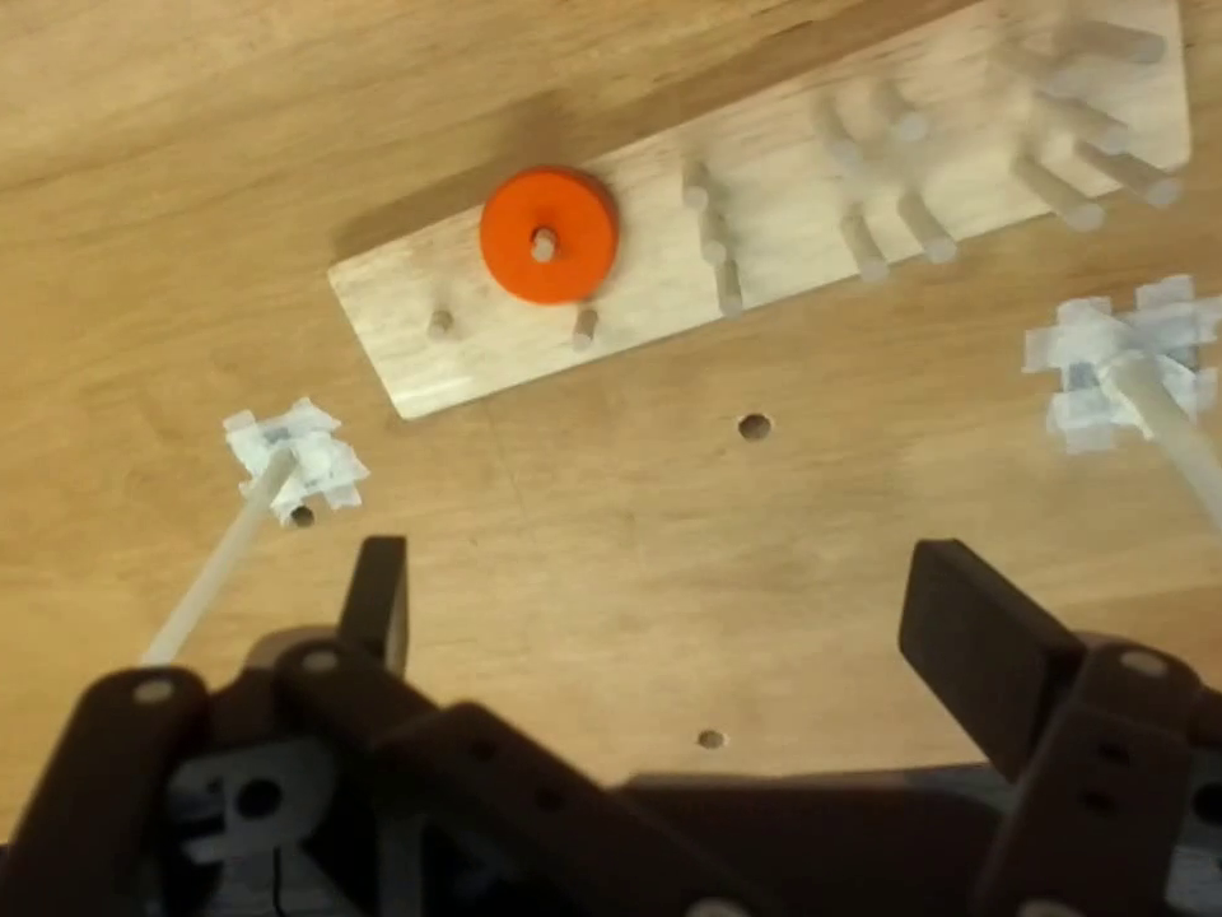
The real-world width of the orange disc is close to 0.036 metres.
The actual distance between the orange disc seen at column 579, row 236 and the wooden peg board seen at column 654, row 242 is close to 0.025 metres.
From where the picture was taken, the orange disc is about 0.244 metres away.
